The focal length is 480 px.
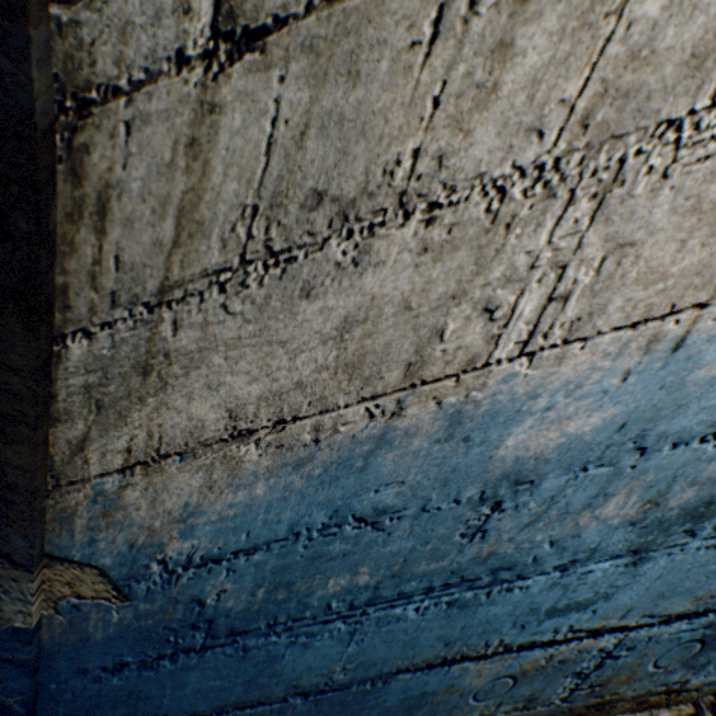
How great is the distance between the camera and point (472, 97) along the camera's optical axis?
25.3 inches

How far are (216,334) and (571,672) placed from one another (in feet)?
3.97

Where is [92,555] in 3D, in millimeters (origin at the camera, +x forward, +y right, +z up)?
(957, -555, -412)

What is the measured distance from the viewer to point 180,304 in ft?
2.42

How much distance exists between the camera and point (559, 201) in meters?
0.71

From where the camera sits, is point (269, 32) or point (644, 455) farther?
point (644, 455)

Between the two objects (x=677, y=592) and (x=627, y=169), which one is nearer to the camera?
(x=627, y=169)

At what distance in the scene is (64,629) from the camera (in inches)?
41.5

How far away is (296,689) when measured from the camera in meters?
1.20

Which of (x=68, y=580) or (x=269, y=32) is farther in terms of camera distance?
(x=68, y=580)

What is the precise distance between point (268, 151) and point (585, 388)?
0.64 m

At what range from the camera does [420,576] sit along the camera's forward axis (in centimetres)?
104

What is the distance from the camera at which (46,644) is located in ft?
3.52

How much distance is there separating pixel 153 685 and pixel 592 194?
143 centimetres

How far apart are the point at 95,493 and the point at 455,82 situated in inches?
35.7

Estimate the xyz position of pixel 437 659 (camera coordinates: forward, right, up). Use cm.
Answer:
(117, 19, -74)

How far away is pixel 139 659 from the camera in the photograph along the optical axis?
1.12 meters

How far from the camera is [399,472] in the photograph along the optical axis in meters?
0.91

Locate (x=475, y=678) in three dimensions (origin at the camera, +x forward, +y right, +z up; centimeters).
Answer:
(121, 29, -81)

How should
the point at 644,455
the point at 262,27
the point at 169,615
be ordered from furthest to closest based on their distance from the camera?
the point at 169,615 → the point at 644,455 → the point at 262,27

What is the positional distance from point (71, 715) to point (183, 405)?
106 cm

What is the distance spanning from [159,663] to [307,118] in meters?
1.24

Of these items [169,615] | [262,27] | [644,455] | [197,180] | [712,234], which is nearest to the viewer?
[262,27]
